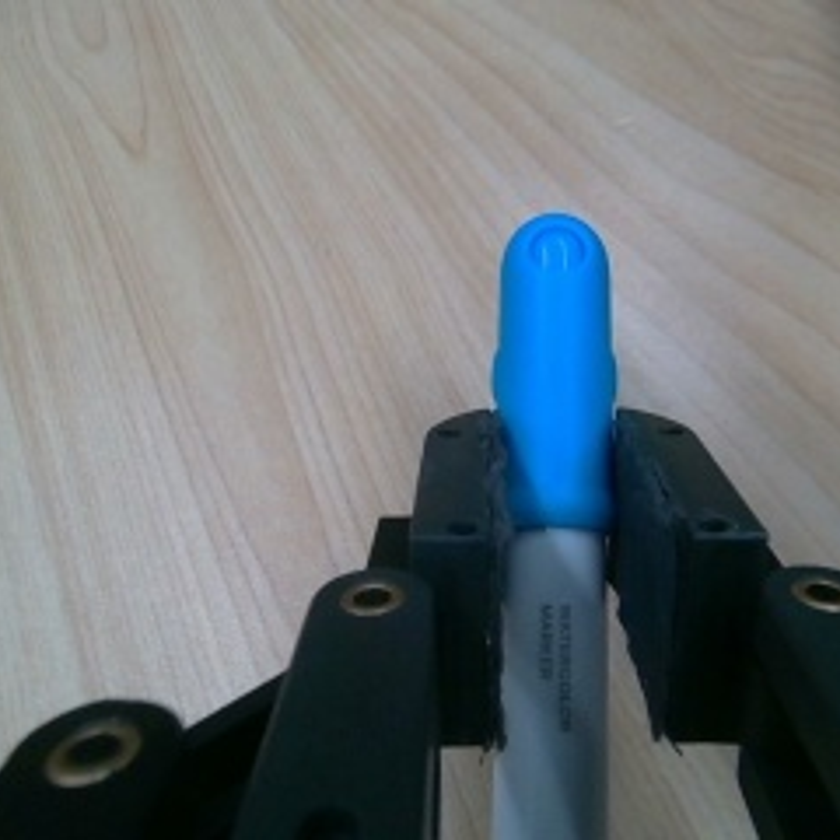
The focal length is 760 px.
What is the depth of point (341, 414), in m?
0.148
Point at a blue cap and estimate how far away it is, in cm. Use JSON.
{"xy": [551, 362], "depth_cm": 10.3}
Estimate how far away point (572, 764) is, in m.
0.084
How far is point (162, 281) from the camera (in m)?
0.167
